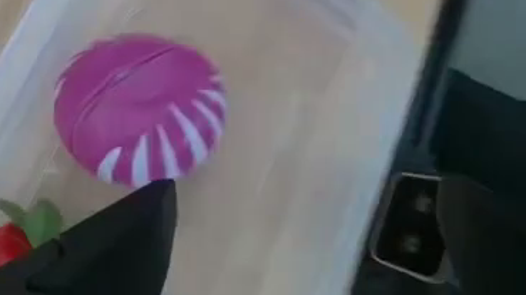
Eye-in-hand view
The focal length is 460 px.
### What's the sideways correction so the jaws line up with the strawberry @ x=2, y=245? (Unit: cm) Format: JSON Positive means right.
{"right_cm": -9.6}

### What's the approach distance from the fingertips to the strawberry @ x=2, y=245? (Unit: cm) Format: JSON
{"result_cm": 2.9}

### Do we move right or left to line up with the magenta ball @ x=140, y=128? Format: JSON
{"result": "left"}

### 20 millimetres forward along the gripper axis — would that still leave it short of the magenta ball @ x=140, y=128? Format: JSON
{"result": true}

